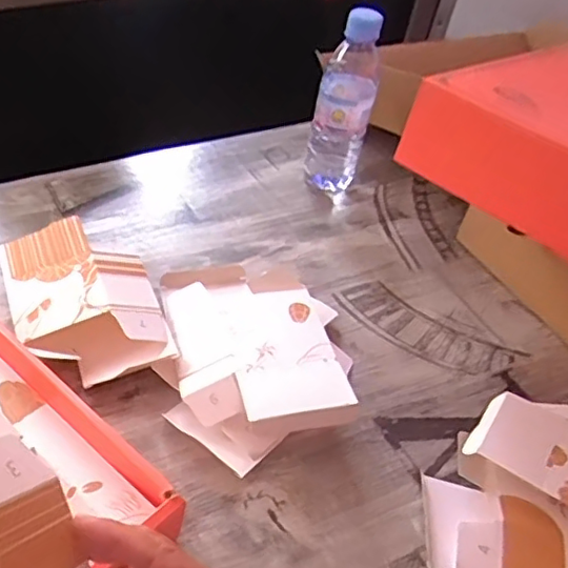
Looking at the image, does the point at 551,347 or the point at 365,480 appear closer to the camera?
the point at 365,480

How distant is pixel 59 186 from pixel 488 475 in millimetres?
532

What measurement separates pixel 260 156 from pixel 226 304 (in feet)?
0.971

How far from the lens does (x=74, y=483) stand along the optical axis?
40.0cm

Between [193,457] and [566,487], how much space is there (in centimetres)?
27.0

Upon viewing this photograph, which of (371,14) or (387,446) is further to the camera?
(371,14)

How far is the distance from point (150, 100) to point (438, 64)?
52.4 centimetres

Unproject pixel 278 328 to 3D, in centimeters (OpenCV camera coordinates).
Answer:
(-0.6, 3.9, 53.6)

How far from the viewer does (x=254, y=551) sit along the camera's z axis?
43.3 centimetres

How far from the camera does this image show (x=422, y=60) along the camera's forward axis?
0.979 m

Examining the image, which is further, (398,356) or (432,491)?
(398,356)

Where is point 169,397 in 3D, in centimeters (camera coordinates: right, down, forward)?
(-9.4, 9.3, 50.6)

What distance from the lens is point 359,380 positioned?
56.3cm

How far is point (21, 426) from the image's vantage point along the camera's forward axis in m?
0.425

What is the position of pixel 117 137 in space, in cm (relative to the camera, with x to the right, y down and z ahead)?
(-33.3, -28.6, 126.5)

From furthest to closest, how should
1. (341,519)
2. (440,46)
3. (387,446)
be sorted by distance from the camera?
(440,46) → (387,446) → (341,519)

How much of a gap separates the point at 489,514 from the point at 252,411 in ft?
0.610

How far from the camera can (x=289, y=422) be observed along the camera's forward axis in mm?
476

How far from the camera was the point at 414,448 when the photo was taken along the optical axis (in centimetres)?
51.8

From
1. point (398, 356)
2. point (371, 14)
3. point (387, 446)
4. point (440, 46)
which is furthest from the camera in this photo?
point (440, 46)

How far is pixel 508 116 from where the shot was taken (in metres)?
0.521

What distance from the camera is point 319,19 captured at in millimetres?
1023

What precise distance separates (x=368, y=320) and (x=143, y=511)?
1.004ft
